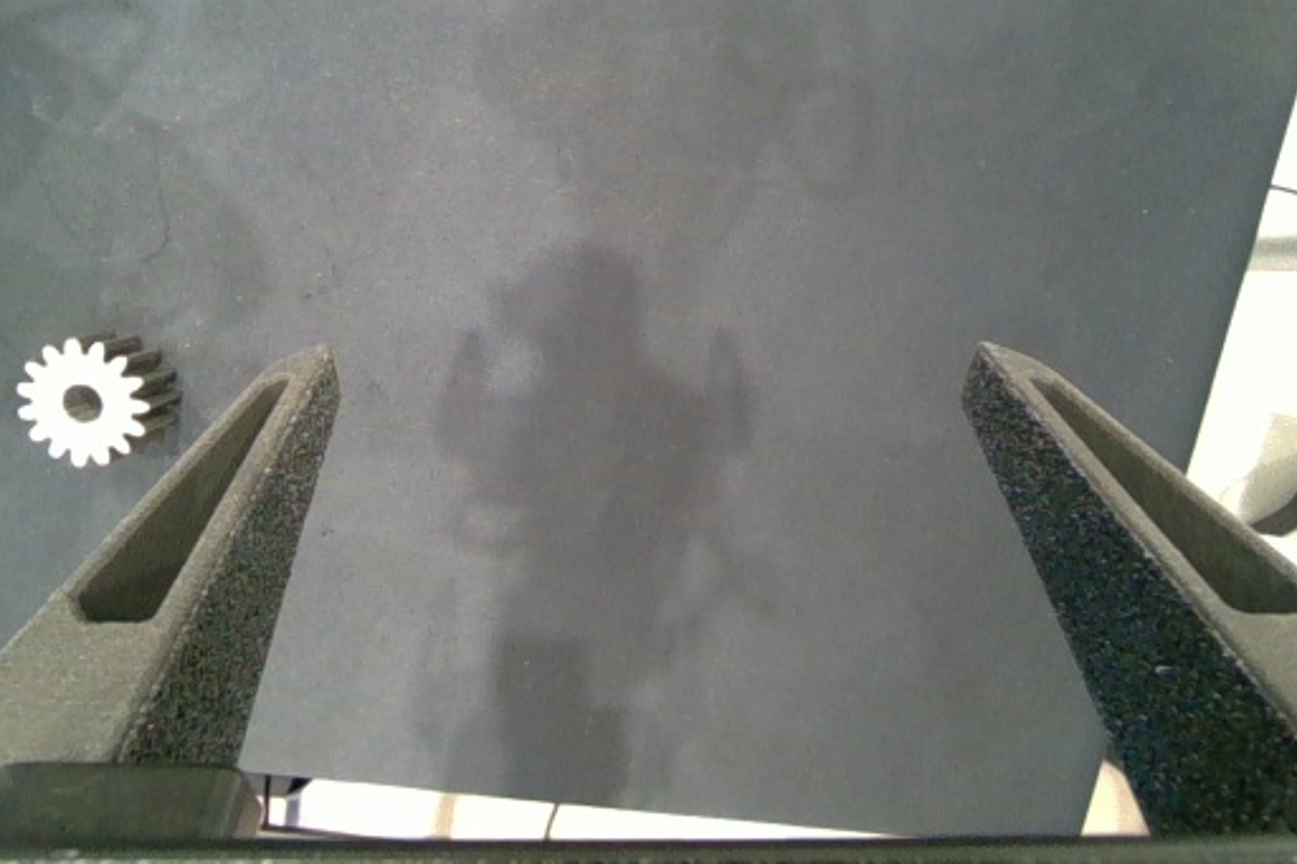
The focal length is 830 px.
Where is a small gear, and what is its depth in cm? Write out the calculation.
Location: (100, 393)
Edge pixels: (67, 341), (128, 452)
Apparent span = √((128 - 67)² + (452 - 341)²) = 127 px
Real span ≈ 4.8 cm
Depth = focal length · real span / apparent span = 830 · 4.8 / 127 = 31.4 cm
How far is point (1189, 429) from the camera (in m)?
0.362
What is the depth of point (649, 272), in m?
0.346
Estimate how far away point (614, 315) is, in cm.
34.9
